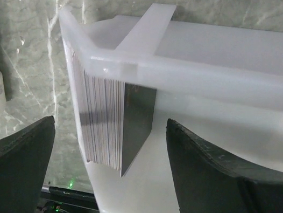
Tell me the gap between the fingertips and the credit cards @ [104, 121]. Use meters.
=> 0.016 meters
